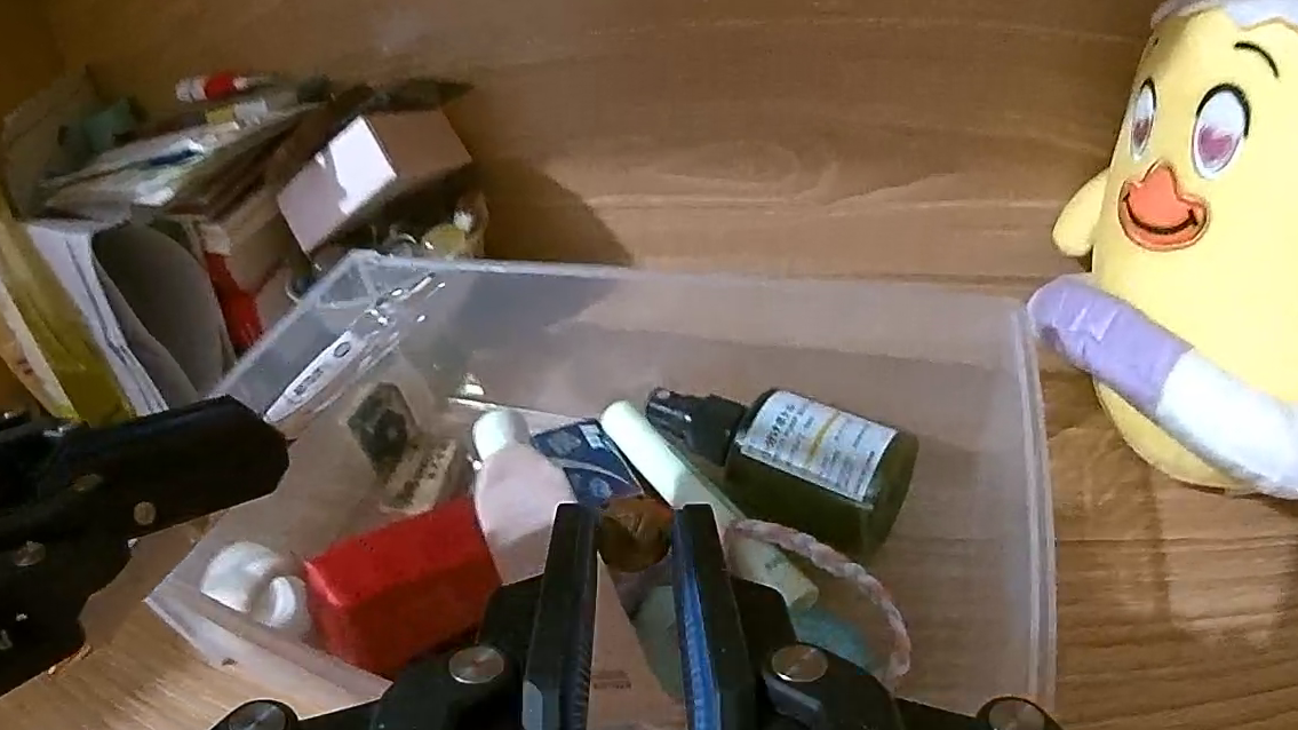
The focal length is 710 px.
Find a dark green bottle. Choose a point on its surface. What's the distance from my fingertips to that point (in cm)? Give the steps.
Where the fingertips would meet: pixel (628, 551), depth ≈ 12.9 cm
Dark green bottle: pixel (805, 465), depth ≈ 20.4 cm
Ahead = object depth - fingertip depth = 20.4 - 12.9 = 7.5 cm
Right of the fingertips ≈ 5.3 cm
Down from the fingertips ≈ -0.4 cm
Straight-line distance = √(ahead² + right² + down²) = √(7.5² + 5.3² + (-0.4)²) = 9.2 cm
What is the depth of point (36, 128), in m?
0.329
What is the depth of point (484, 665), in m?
0.080
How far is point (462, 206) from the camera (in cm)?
33.8
